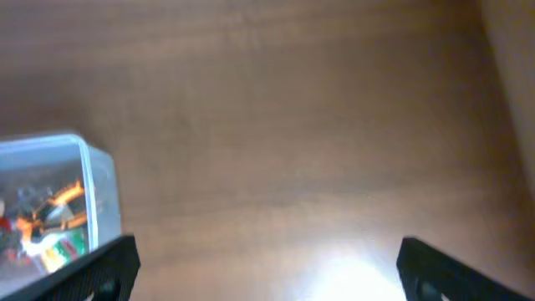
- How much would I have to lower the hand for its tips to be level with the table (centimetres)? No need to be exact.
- To bring its tips level with the table, the hand must descend 34 cm.
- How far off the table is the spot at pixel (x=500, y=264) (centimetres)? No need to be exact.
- Measured up from the table, the spot at pixel (x=500, y=264) is at 0 cm.
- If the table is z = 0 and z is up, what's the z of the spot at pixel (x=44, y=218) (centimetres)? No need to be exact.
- The spot at pixel (x=44, y=218) is 5 cm above the table.
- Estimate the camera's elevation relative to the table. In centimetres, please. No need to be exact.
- The lens's height over the table is 44 cm.
